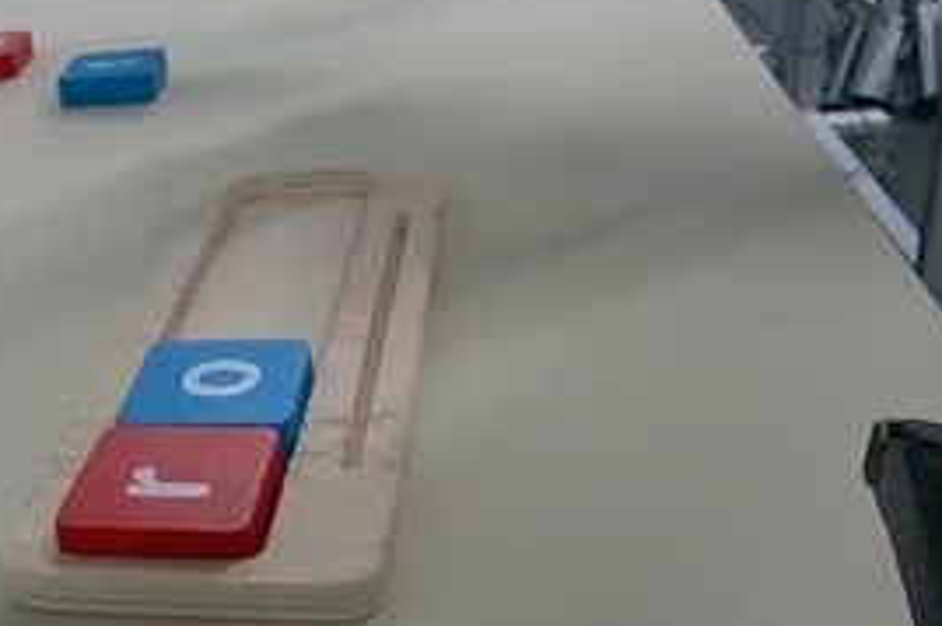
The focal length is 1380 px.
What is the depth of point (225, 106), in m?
0.380
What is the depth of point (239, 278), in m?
0.283
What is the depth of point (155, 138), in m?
0.367
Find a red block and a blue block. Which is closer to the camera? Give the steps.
Red block: at (166, 491), depth ≈ 20.1 cm
Blue block: at (197, 382), depth ≈ 22.6 cm
Comparison: 20.1 < 22.6
Closer: red block
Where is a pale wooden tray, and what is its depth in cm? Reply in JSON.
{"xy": [323, 260], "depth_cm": 28.5}
